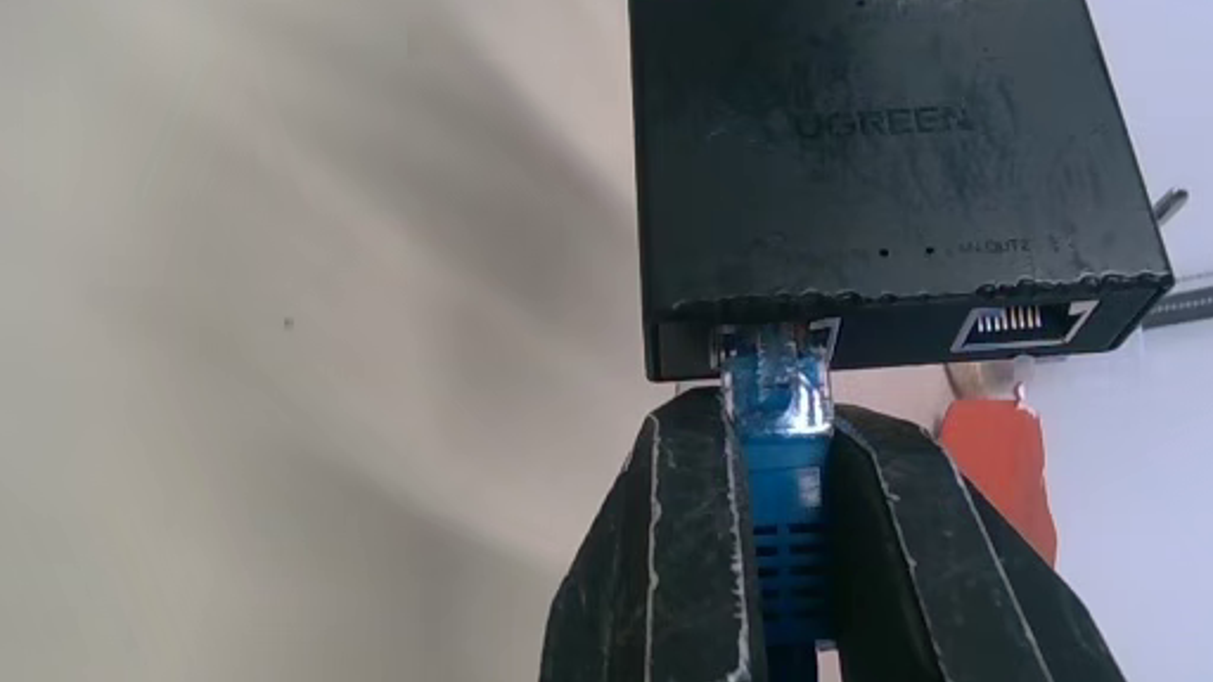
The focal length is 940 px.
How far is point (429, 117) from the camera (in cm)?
22.1
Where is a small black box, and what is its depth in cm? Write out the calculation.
Pixel: (889, 169)
Endpoints: (637, 186), (1134, 157)
Span in the image = sqrt((1134 - 637)^2 + (186 - 157)^2) = 498 px
Real span: about 5.6 cm
Depth = focal length * real span / span in the image = 940 * 5.6 / 498 = 10.6 cm
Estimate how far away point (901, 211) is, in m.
0.102
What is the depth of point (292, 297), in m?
0.172
